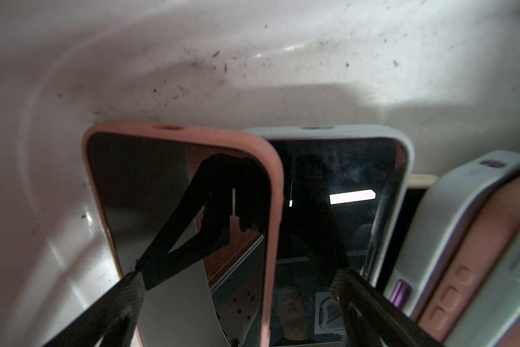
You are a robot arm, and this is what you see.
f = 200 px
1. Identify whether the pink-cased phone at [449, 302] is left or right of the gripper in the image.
I'd say right.
